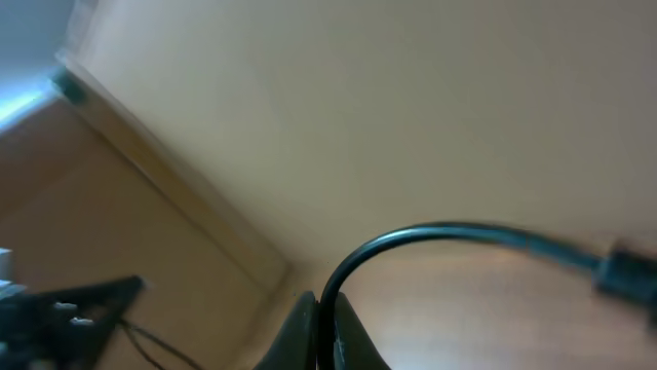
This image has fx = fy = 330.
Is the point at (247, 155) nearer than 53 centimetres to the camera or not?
No
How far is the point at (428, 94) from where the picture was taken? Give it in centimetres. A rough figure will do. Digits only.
46
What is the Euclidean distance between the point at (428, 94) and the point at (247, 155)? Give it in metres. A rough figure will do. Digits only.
0.43
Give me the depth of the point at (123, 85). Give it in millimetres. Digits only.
758
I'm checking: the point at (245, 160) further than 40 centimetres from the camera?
Yes
